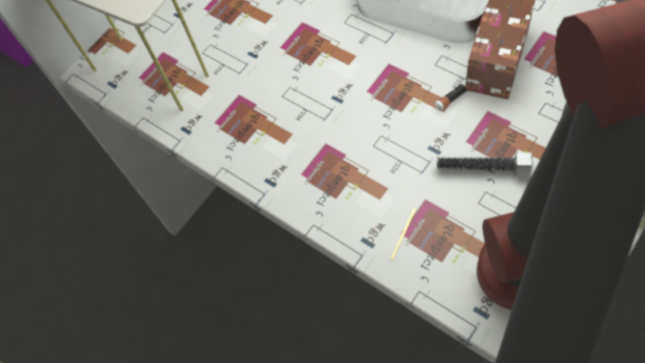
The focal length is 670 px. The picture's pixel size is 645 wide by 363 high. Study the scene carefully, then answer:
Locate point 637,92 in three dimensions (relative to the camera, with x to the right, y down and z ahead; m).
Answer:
(0.178, -0.050, 0.390)

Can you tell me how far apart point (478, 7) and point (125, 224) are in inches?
42.58

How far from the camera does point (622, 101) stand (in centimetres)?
39.2

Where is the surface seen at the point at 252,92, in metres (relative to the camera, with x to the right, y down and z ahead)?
(-0.110, -0.140, 1.054)

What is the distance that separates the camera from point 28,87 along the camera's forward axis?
78.44 inches

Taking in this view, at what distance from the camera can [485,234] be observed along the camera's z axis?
2.623 feet

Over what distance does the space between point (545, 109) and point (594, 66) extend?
604mm

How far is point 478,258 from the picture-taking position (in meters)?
0.858

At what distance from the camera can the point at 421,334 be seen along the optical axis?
152.6cm

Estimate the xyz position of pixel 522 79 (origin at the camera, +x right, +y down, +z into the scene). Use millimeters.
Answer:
(294, -151, 1008)

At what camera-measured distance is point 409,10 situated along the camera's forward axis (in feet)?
3.385

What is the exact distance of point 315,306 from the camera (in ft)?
5.192

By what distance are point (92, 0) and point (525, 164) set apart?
2.021ft

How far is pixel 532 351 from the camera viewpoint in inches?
17.89

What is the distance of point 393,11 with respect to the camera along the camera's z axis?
1.053m
